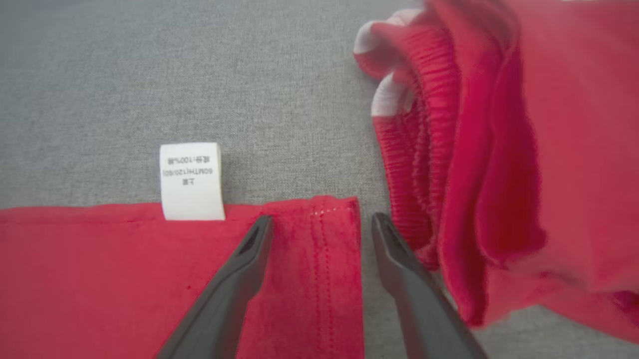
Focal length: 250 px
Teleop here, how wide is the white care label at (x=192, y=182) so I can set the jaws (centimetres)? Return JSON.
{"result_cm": 2.8}
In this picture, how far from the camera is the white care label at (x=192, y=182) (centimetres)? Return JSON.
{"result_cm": 10.9}
